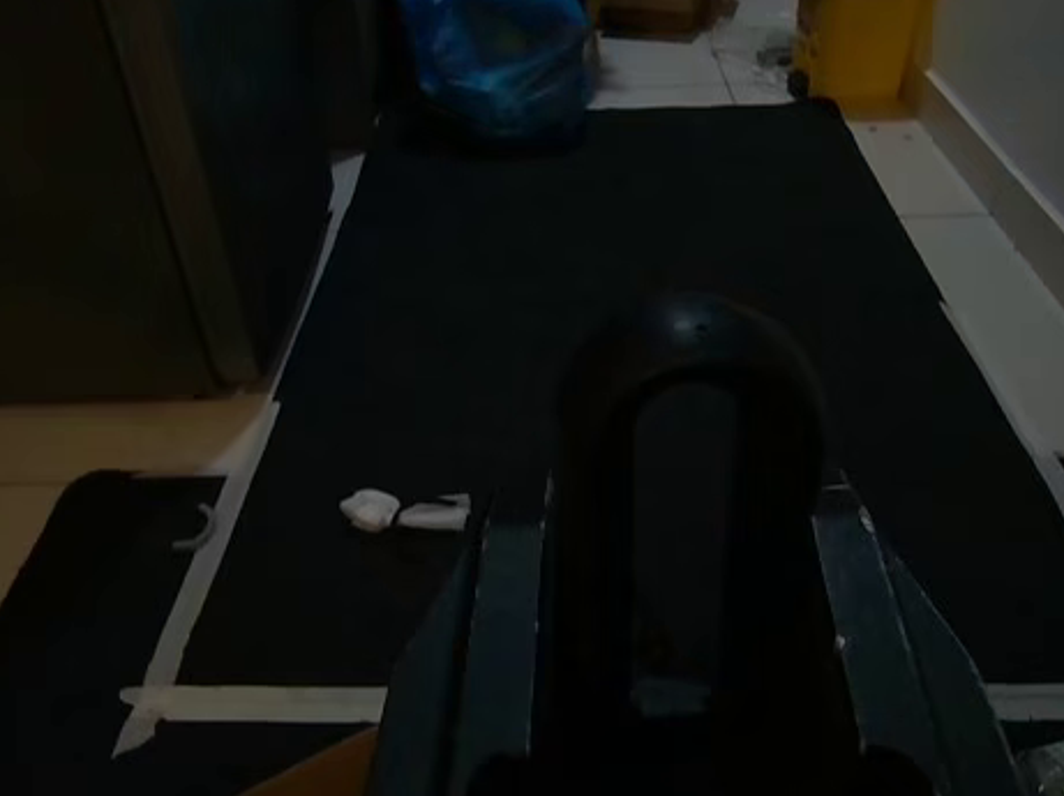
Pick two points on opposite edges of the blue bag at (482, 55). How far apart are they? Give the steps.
Actual span ≈ 30.4 cm
Edge pixels: (418, 70), (590, 32)
Span in the image = √((590 - 418)² + (70 - 32)²) = 176 px
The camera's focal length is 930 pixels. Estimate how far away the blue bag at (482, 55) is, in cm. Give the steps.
Depth = focal length · actual span / span in the image = 930 · 30.4 / 176 = 160.6 cm
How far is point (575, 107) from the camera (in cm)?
165.8
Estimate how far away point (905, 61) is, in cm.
170.2
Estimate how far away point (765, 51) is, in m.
1.98
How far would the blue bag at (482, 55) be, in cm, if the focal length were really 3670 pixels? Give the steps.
Depth = focal length · actual span / span in the image = 3670 · 30.4 / 176 = 633.9 cm
